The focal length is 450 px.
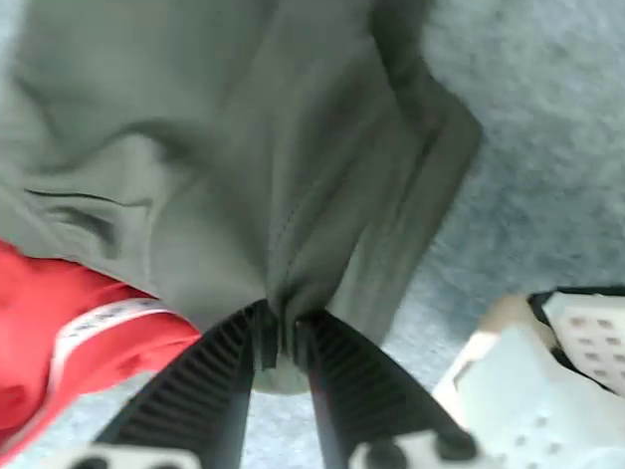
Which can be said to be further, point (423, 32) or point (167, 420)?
point (423, 32)

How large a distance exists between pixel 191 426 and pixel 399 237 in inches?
4.87

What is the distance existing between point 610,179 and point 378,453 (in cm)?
16.6

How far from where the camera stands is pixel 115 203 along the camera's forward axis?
0.639 feet

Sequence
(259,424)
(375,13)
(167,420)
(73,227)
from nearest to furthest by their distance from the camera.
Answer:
(167,420) < (375,13) < (73,227) < (259,424)

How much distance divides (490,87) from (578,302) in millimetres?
96

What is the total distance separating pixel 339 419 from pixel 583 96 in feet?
0.53

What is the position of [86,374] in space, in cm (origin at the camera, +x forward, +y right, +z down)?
(18.3, -9.2, 5.7)

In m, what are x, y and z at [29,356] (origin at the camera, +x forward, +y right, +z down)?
(0.196, -0.124, 0.054)

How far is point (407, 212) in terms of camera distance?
0.18 m

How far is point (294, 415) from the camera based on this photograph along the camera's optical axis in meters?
0.24

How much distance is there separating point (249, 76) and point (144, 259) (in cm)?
9.0

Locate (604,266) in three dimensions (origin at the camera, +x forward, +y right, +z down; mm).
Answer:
(192, 124, 14)

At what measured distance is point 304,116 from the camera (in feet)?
0.57

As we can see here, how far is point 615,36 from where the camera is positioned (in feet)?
0.56

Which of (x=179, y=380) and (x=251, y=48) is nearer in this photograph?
(x=179, y=380)

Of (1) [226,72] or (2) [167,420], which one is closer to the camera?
(2) [167,420]

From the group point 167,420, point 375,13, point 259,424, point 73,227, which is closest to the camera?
point 167,420

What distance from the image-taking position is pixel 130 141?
0.19m

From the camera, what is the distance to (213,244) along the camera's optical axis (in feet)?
0.63

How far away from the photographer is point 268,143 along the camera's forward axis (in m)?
0.19

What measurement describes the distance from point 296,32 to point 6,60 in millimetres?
136

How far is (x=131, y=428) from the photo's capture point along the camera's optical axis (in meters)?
0.08
